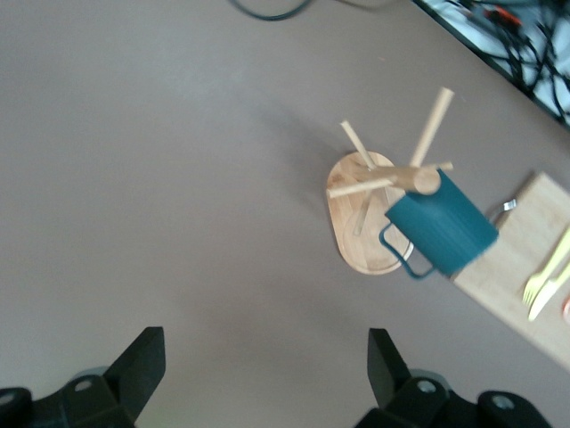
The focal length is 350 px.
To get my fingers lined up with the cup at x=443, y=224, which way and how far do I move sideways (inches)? Right 6.6 in
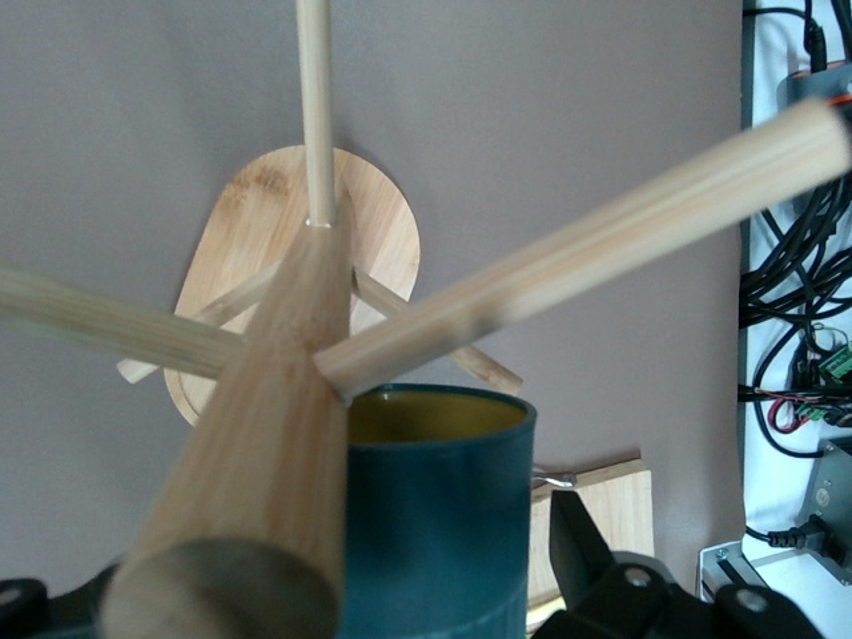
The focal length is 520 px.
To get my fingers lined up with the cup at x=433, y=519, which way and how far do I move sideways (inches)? Right 0.4 in
